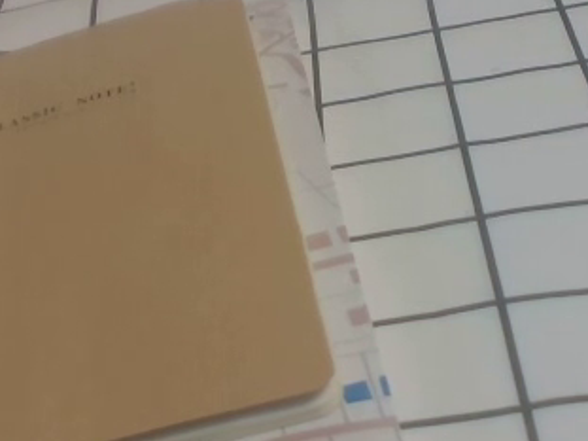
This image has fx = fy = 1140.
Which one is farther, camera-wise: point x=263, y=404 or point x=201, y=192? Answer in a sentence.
Looking at point x=263, y=404 and point x=201, y=192, the one further back is point x=201, y=192.
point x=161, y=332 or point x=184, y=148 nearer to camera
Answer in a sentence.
Out of point x=161, y=332 and point x=184, y=148, closest to the camera is point x=161, y=332.
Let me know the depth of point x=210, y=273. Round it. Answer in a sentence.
Along the camera's viewing axis, point x=210, y=273 is 31 cm out.
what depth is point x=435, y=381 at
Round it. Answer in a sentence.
The distance between the lens and point x=435, y=381 is 30 cm.
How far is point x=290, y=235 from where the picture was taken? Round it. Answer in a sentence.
Point x=290, y=235 lies at roughly 32 cm from the camera.
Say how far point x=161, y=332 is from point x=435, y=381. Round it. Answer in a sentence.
In the real scene, point x=161, y=332 and point x=435, y=381 are separated by 7 cm, point to point.
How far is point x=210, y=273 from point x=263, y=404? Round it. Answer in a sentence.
In the real scene, point x=210, y=273 and point x=263, y=404 are separated by 5 cm, point to point.
